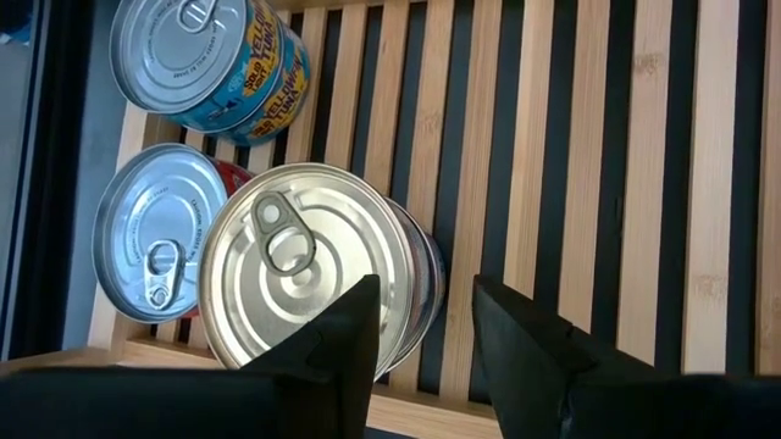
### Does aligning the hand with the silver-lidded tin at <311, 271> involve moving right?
No

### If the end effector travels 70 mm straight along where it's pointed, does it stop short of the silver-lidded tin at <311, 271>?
No

